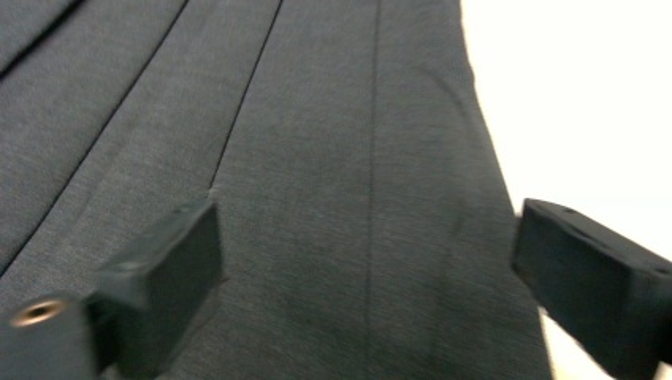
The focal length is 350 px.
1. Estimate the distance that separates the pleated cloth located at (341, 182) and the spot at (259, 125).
~5.3 cm
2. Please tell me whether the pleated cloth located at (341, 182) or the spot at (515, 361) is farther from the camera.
The pleated cloth located at (341, 182)
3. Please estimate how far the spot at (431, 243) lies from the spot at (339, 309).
~4.7 cm
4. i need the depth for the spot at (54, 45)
~20.6 cm
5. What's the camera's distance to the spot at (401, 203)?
~15.2 cm
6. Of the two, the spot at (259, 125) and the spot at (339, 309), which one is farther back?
The spot at (259, 125)
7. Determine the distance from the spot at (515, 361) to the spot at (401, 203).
~7.3 cm
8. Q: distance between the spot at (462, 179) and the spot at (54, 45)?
~24.6 cm
